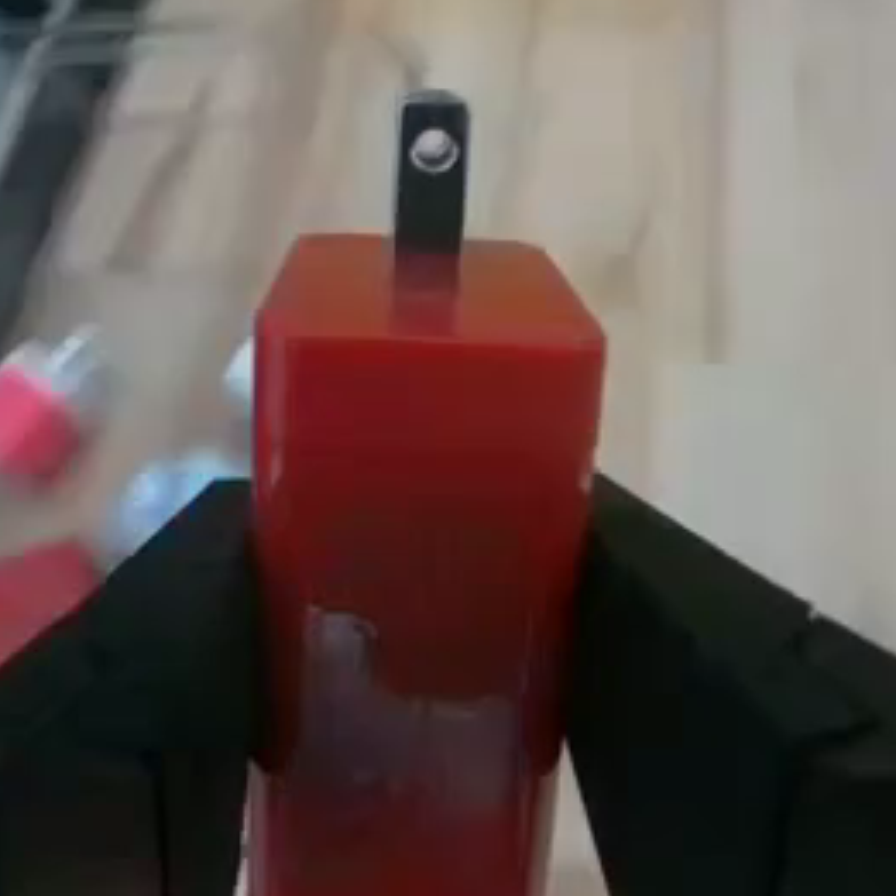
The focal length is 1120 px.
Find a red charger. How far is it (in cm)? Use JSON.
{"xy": [423, 327], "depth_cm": 8.2}
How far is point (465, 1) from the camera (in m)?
0.442
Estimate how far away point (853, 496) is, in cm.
29.7
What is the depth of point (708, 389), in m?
0.324
